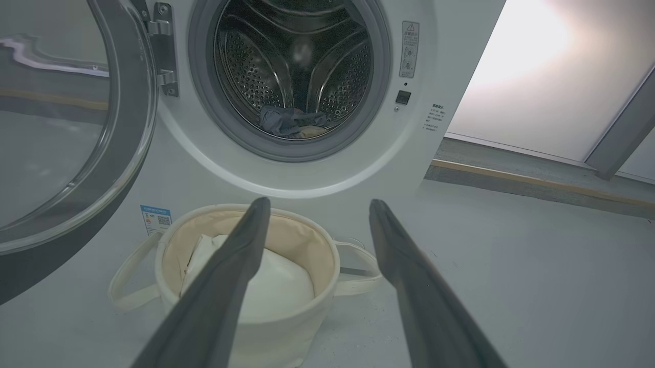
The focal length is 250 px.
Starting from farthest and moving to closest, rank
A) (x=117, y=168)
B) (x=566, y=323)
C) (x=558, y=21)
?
1. (x=558, y=21)
2. (x=566, y=323)
3. (x=117, y=168)

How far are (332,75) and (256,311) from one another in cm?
63.9

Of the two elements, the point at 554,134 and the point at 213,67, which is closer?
the point at 213,67

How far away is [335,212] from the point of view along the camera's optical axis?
0.565 m

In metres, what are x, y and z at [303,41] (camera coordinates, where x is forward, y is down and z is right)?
(0.699, -0.378, -0.062)

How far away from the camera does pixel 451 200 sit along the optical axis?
3.717 ft

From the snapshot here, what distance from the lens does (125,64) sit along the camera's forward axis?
11.66 inches

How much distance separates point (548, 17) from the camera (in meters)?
1.167

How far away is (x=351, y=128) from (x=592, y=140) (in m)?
1.940

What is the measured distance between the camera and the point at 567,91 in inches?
53.40

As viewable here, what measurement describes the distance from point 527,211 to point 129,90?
152.1 centimetres

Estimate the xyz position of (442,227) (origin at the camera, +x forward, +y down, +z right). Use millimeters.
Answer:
(950, 191, 443)

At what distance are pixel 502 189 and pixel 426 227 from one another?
0.693 meters

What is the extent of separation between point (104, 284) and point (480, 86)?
1.747 meters

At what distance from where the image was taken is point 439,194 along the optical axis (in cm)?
115.3

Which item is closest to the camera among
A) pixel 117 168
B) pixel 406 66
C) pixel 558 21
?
pixel 117 168

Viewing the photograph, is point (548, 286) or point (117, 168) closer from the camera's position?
point (117, 168)

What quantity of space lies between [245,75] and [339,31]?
0.307 metres

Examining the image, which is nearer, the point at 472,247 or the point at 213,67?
the point at 213,67

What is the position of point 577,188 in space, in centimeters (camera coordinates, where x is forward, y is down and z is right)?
(128.1, 6.2, 134.2)

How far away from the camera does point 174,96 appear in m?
0.442

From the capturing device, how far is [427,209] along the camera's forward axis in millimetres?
1031

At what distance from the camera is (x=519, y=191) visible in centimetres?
131.7
